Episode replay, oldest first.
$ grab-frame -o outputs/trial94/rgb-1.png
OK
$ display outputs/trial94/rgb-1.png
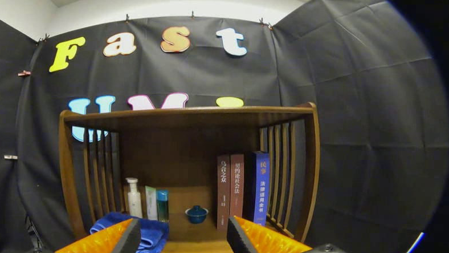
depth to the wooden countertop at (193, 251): 35.4 cm
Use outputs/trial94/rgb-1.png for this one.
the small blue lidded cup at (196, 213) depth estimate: 51.9 cm
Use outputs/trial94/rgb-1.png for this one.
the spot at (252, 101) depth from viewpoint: 114.8 cm
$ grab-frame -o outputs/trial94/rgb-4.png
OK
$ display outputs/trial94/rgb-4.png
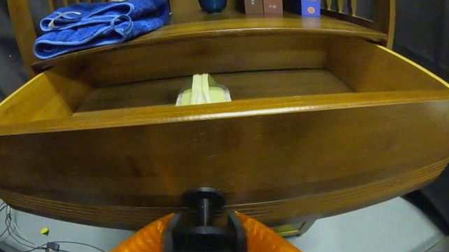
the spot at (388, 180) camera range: 14.5 cm
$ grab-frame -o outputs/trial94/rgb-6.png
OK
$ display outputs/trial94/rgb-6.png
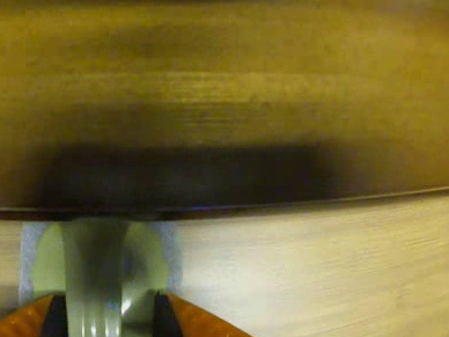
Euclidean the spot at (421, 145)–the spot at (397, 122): 1.0 cm
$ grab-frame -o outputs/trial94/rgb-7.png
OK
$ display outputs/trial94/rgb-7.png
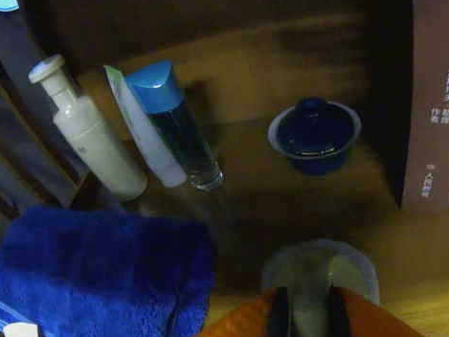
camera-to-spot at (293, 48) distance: 27.5 cm
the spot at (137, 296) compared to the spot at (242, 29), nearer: the spot at (137, 296)
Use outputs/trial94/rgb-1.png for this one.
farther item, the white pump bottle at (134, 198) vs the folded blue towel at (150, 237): the white pump bottle
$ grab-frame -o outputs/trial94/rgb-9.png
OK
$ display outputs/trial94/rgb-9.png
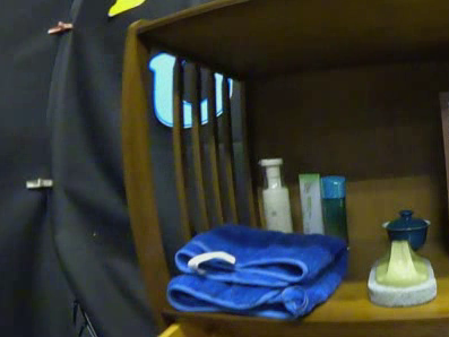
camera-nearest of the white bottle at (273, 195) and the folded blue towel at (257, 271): the folded blue towel
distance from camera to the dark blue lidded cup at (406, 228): 47.2 cm
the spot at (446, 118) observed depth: 41.8 cm
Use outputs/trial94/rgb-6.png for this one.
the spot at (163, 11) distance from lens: 8.6 cm
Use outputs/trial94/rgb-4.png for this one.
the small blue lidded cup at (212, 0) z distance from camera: 39.5 cm
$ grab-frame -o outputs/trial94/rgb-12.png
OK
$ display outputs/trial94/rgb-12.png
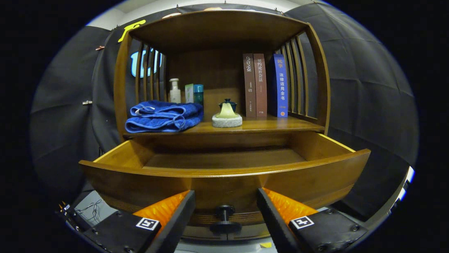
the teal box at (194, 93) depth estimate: 49.6 cm
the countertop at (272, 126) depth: 30.2 cm
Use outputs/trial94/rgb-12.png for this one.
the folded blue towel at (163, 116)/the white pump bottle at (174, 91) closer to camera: the folded blue towel
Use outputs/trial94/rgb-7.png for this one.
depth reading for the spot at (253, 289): 20.7 cm
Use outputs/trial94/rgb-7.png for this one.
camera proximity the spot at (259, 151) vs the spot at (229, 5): the spot at (229, 5)
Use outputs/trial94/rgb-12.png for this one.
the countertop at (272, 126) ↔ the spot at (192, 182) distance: 23.8 cm
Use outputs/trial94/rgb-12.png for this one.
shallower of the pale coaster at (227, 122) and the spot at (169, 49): the pale coaster at (227, 122)
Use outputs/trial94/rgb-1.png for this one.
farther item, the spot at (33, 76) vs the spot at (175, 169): the spot at (33, 76)
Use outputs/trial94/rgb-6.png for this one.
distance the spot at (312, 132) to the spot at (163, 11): 4.9 cm
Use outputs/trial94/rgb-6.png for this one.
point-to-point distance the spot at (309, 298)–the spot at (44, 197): 6.6 cm
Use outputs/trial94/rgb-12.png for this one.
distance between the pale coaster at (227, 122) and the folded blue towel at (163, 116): 14.6 cm
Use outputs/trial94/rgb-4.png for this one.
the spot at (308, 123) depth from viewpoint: 10.7 cm
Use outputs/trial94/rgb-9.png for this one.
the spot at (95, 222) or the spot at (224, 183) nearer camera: the spot at (224, 183)
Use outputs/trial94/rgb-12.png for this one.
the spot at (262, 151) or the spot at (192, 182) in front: the spot at (192, 182)
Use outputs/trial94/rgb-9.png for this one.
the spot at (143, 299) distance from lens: 125.1 cm
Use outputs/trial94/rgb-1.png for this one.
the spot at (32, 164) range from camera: 68.2 cm
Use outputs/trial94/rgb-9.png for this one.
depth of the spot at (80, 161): 130.7 cm
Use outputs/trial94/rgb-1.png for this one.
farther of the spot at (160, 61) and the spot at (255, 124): the spot at (160, 61)
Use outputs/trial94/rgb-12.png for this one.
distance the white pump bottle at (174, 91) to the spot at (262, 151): 41.1 cm
